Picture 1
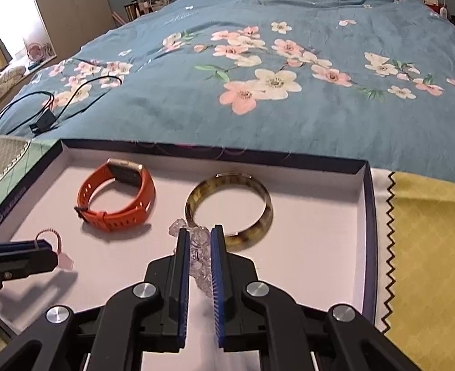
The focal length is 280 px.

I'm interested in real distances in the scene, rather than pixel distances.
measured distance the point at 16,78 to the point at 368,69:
232.7 centimetres
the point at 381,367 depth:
5.3 centimetres
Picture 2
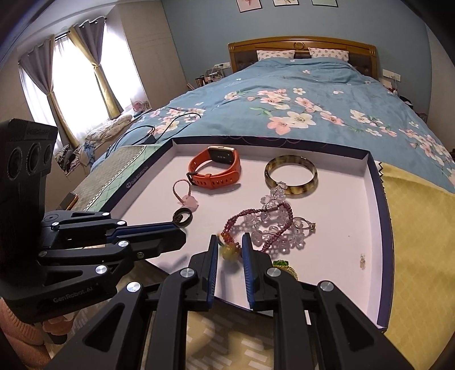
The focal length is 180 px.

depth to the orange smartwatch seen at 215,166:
23.7 centimetres
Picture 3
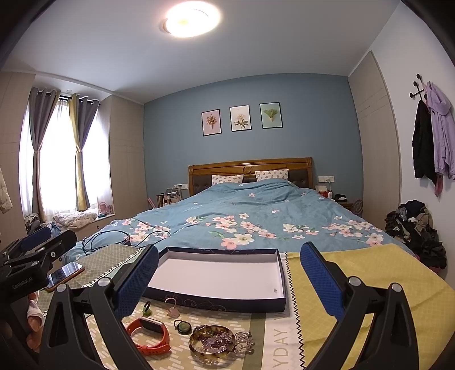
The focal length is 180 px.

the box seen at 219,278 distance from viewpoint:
35.1 centimetres
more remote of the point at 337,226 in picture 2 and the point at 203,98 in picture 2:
the point at 203,98 in picture 2
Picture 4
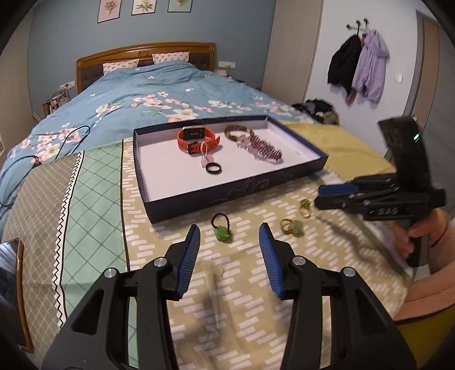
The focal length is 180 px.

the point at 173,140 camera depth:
30.5 centimetres
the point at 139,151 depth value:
26.4 centimetres
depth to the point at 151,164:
24.4 centimetres
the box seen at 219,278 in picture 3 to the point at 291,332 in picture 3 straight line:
20.3 centimetres
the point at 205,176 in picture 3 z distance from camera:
255.2 centimetres
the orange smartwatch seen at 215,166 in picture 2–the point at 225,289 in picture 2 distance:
16.2 centimetres
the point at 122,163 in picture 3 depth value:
239.7 centimetres
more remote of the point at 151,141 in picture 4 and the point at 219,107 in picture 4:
the point at 219,107 in picture 4
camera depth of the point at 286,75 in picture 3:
212.1 centimetres
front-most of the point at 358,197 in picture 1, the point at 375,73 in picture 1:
the point at 358,197 in picture 1
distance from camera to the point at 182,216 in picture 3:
121.3 centimetres
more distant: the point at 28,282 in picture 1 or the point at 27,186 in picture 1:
the point at 27,186 in picture 1
